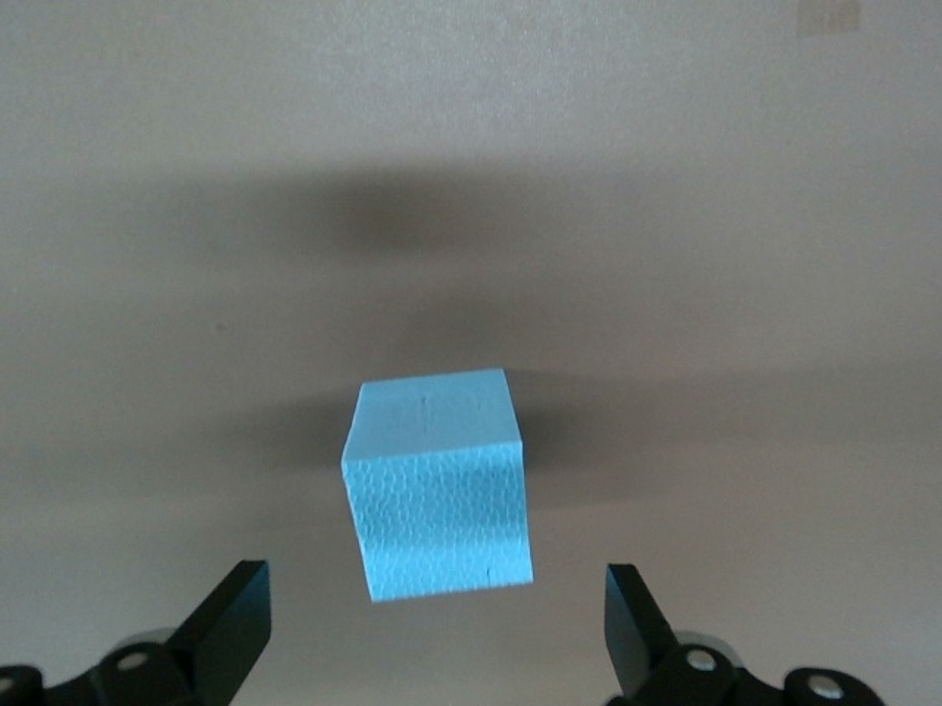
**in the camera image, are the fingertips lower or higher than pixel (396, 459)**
lower

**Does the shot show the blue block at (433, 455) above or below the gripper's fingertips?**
above

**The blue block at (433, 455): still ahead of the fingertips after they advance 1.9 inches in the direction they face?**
no

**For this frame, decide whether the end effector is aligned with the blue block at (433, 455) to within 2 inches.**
yes

